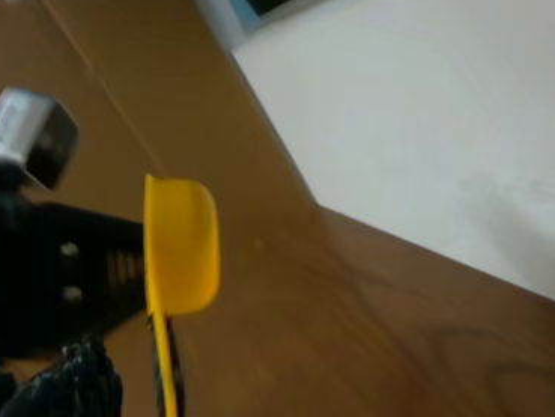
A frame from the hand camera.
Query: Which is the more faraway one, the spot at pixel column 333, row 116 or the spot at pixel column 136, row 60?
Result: the spot at pixel column 136, row 60
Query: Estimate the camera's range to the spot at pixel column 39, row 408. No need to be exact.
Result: 79 mm
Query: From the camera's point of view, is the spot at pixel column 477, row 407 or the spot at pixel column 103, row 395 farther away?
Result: the spot at pixel column 477, row 407
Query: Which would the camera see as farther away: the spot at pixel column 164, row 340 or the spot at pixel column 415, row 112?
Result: the spot at pixel column 415, row 112
